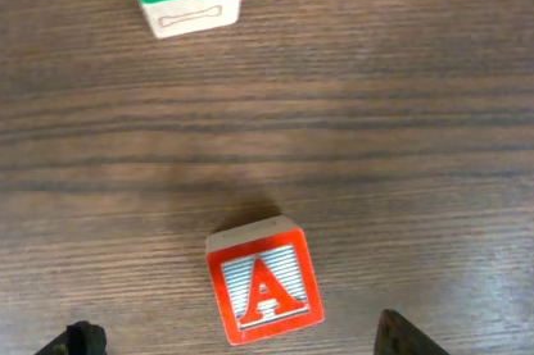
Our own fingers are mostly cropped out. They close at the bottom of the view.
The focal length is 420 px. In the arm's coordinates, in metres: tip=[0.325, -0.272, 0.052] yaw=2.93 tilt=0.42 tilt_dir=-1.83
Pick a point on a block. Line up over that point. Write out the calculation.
Block: pixel (259, 265)
Going straight down, the gripper lands at: (220, 305)
Error right in the picture ≈ 0.012 m
Error up in the picture ≈ 0.013 m
Picture right, in the arm's axes = (cos(yaw), sin(yaw)) = (cos(2.93), sin(2.93)) = (-0.978, 0.210)
Picture up, in the arm's axes = (-sin(yaw), cos(yaw)) = (-0.210, -0.978)
Move = error right * picture right + error up * picture up = 0.012 * (-0.978, 0.210) + 0.013 * (-0.210, -0.978) = (-0.014, -0.010) m
New position = tip + move = (0.325, -0.272) + (-0.014, -0.010) = (0.311, -0.282) m
Length of the move = sqrt((-0.014)^2 + (-0.010)^2) = 0.017 m
Lined up before the move (within 0.02 m)? 0.017 < 0.02, so yes
